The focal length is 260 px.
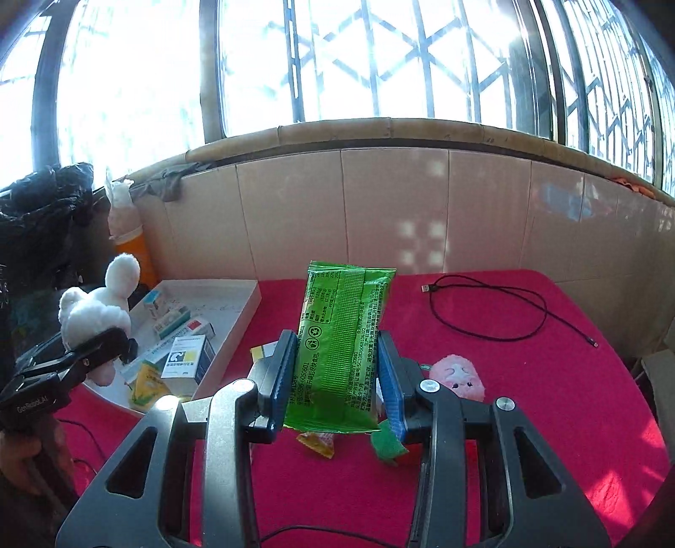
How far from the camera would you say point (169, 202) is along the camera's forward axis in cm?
47.4

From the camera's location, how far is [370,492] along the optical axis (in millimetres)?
175

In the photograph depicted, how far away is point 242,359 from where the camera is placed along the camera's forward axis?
13.71 inches

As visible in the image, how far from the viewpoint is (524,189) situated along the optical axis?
1.350 ft

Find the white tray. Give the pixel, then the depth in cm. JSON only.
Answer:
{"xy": [245, 312], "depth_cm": 40.0}

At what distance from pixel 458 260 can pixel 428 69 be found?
0.513 metres

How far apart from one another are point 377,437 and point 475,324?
245 millimetres

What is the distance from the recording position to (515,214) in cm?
43.8

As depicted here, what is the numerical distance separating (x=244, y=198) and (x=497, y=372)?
51.3cm

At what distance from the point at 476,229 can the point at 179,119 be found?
32.31 inches

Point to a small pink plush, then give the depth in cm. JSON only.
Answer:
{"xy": [458, 375], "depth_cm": 23.8}

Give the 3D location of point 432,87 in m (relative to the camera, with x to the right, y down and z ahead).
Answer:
(0.258, -0.493, 0.515)

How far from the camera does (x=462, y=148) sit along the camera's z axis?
1.410 feet

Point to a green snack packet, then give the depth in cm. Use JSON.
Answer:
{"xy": [342, 337], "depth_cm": 11.4}

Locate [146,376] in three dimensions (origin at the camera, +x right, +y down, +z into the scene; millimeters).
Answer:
(-242, 131, 251)

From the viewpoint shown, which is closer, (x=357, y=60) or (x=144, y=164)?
(x=357, y=60)

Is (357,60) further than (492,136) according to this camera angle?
Yes

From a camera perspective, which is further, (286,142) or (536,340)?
(286,142)

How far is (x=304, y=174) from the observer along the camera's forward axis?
0.442 m

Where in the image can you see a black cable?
[495,336]

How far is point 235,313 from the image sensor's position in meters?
0.446
